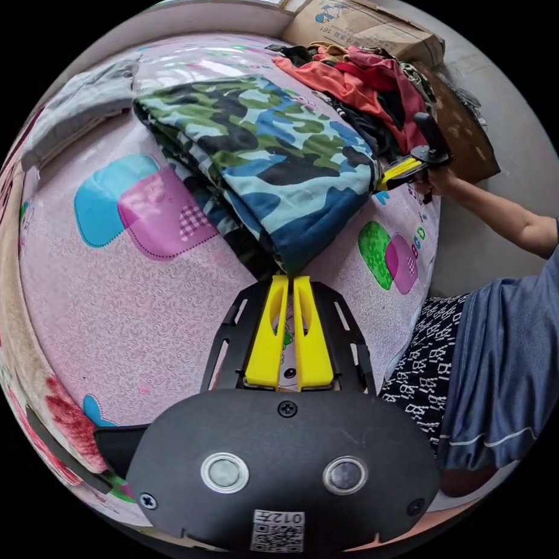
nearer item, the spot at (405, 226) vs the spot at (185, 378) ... the spot at (185, 378)
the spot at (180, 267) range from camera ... 6.8 in
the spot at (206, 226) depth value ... 7.6 in
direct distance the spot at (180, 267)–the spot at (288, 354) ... 6.6 in
